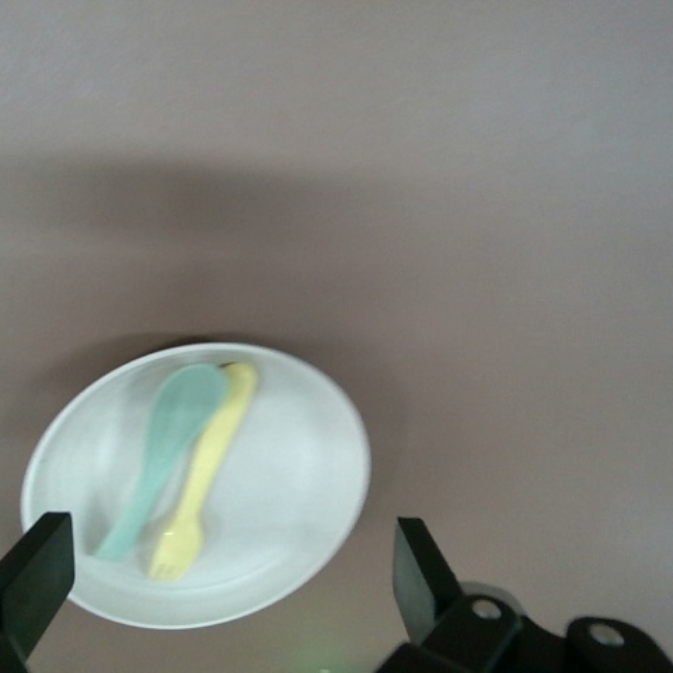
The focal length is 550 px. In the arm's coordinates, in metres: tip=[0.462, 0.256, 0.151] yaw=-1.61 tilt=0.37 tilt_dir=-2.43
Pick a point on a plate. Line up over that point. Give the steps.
Plate: at (285, 501)
Spot straight below the gripper: (184, 376)
Error right in the picture ≈ 0.061 m
Error up in the picture ≈ -0.109 m
Picture right, in the arm's axes = (cos(yaw), sin(yaw)) = (cos(-1.61), sin(-1.61)) = (-0.039, -0.999)
Picture up, in the arm's axes = (-sin(yaw), cos(yaw)) = (0.999, -0.039)
Move = error right × picture right + error up × picture up = 0.061 × (-0.039, -0.999) + (-0.109) × (0.999, -0.039) = (-0.111, -0.057) m
Goal = tip + move = (0.462, 0.256) + (-0.111, -0.057) = (0.351, 0.199) m
Distance to move = √((-0.111)² + (-0.057)²) = 0.125 m
Lined up before moving (within 0.02 m)? 0.125 ≥ 0.02, so no
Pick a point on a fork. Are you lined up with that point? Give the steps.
Fork: at (178, 546)
Spot straight below the gripper: (184, 376)
Error right in the picture ≈ -0.010 m
Error up in the picture ≈ -0.122 m
Picture right, in the arm's axes = (cos(yaw), sin(yaw)) = (cos(-1.61), sin(-1.61)) = (-0.039, -0.999)
Picture up, in the arm's axes = (-sin(yaw), cos(yaw)) = (0.999, -0.039)
Move = error right × picture right + error up × picture up = -0.010 × (-0.039, -0.999) + (-0.122) × (0.999, -0.039) = (-0.121, 0.015) m
Goal = tip + move = (0.462, 0.256) + (-0.121, 0.015) = (0.341, 0.271) m
Distance to move = √((-0.121)² + 0.015²) = 0.122 m
Lined up (within 0.02 m)? 0.122 ≥ 0.02, so no
